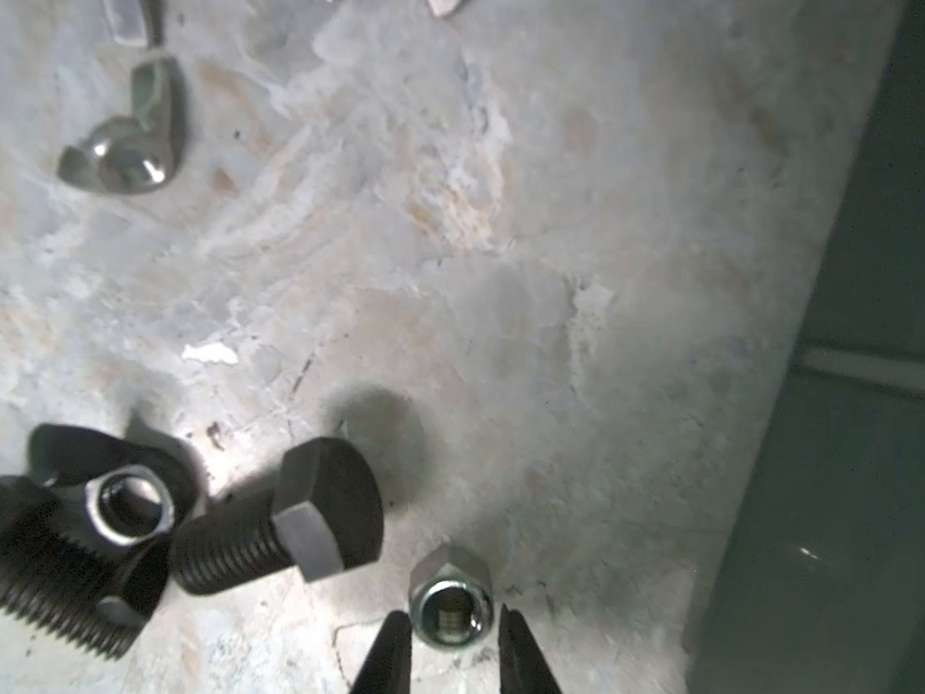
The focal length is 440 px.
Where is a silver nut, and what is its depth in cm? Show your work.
Position in the image: (449, 590)
Edge pixels: (409, 602), (491, 592)
Apparent span = √((491 − 409)² + (602 − 592)²) = 83 px
Real span ≈ 1.8 cm
Depth = focal length × real span ÷ apparent span = 440 × 1.8 ÷ 83 = 9.5 cm
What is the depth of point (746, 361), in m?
0.097
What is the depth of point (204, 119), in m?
0.085
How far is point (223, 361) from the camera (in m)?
0.094
